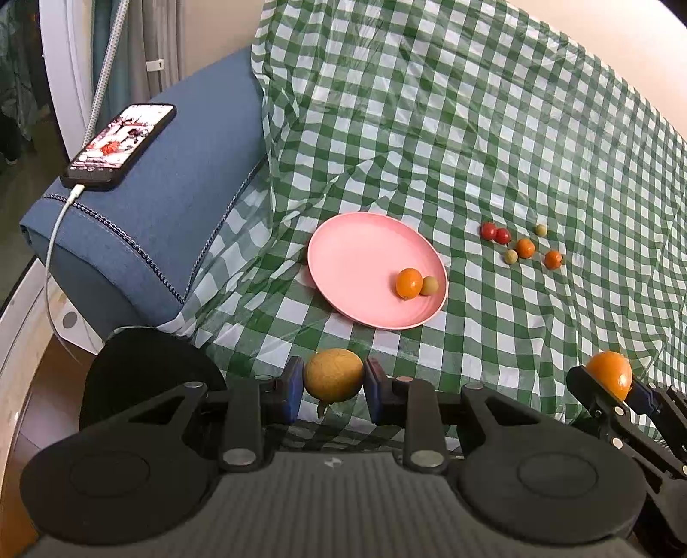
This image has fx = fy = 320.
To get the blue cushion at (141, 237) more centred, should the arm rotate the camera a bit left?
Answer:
yes
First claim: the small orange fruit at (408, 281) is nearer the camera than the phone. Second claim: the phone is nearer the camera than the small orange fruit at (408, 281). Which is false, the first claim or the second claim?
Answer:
the first claim
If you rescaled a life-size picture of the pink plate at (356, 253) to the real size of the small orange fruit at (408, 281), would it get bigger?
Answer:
no
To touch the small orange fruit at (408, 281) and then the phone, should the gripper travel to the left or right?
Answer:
left
